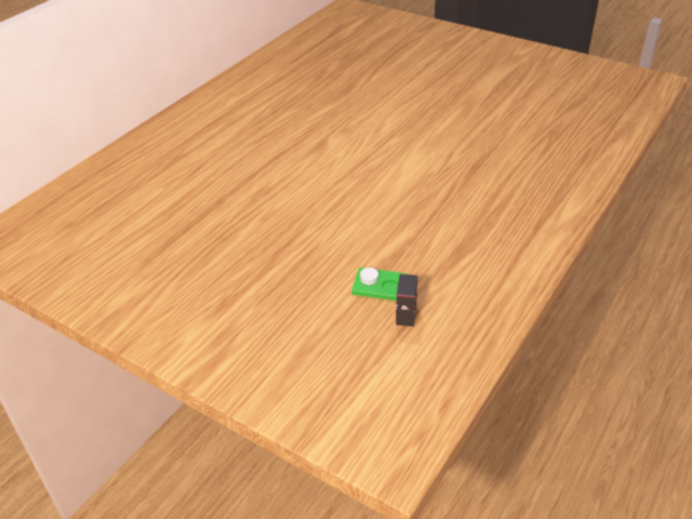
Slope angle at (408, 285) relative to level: 0 deg
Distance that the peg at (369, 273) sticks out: 0.4 inches
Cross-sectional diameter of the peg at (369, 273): 1.0 inches
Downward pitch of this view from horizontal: 41 deg
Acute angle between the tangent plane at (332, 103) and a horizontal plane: 0 deg
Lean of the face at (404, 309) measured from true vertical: 0 deg
